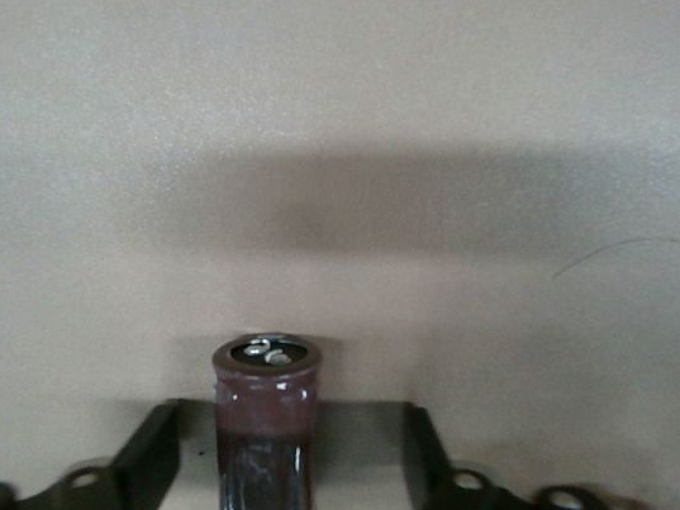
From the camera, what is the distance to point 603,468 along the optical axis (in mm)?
158

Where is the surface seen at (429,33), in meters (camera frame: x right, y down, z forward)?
(0.025, -0.061, 0.136)

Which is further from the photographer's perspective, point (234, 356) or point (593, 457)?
point (593, 457)

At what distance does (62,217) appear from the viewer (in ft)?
0.467

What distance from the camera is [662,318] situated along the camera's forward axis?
150 millimetres

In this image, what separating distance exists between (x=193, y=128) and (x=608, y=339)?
13.8 cm

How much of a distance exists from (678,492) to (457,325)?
9.1cm

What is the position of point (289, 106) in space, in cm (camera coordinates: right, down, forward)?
(-1.4, -4.2, 13.8)

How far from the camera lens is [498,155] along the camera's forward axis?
0.464 feet

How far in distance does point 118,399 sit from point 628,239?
163 millimetres

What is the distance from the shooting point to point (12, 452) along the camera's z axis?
155mm

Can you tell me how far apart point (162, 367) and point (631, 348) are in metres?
0.144

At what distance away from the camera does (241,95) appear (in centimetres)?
13.8

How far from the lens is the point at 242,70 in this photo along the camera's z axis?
136mm

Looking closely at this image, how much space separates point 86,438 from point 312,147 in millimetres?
118

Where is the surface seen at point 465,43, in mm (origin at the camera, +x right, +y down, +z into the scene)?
(34, -58, 136)

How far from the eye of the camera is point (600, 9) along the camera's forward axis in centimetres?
13.5

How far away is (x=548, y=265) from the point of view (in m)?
0.147

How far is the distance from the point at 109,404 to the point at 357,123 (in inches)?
4.58
